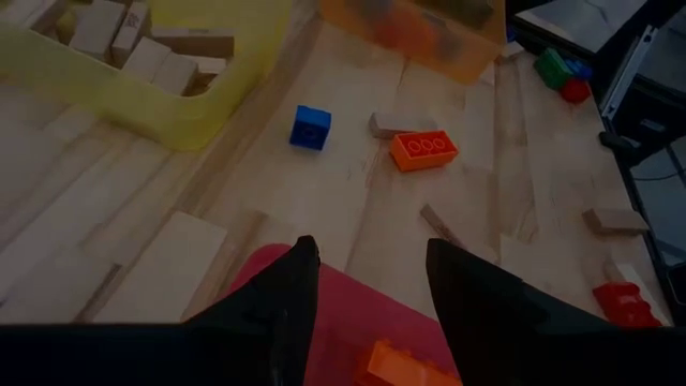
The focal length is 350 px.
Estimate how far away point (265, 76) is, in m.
0.368
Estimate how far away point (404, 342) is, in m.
0.218
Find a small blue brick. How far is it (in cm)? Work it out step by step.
Pixel: (308, 134)
Edges: (306, 147), (315, 109)
Span in pixels = √((315 − 306)² + (147 − 109)²) = 39 px
Actual span ≈ 3.6 cm
Depth = focal length × actual span ÷ span in pixels = 350 × 3.6 ÷ 39 = 32.3 cm
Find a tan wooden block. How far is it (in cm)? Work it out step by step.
Pixel: (99, 26)
Edges: (79, 23), (115, 33)
Span in pixels = √((115 − 79)² + (33 − 23)²) = 37 px
Actual span ≈ 3.1 cm
Depth = focal length × actual span ÷ span in pixels = 350 × 3.1 ÷ 37 = 29.3 cm
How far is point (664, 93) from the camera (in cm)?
63.3
